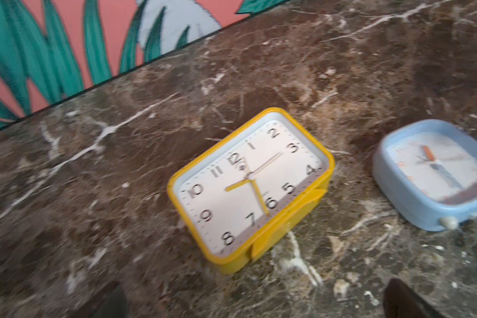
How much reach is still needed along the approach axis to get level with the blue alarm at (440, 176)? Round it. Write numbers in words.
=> fourteen centimetres
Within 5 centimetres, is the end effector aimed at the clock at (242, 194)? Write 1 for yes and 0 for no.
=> 0
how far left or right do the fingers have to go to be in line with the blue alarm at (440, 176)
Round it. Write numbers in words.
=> seventeen centimetres right
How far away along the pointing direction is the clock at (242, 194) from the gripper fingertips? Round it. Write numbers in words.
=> fifteen centimetres
